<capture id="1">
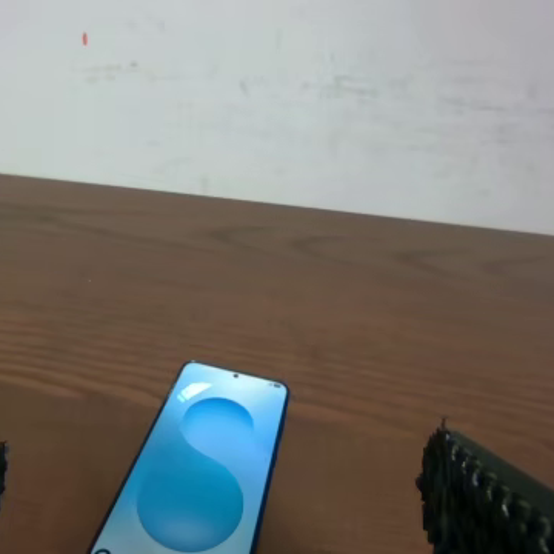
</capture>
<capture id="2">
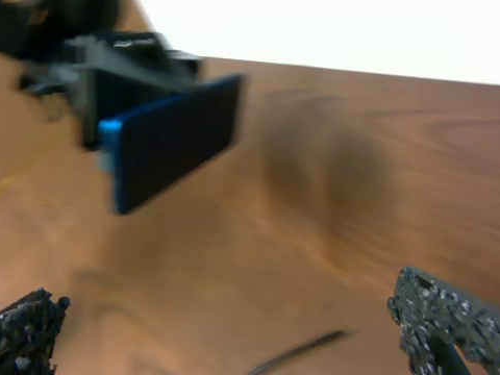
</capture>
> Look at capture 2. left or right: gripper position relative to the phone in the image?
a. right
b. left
a
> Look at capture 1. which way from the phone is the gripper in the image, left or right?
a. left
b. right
b
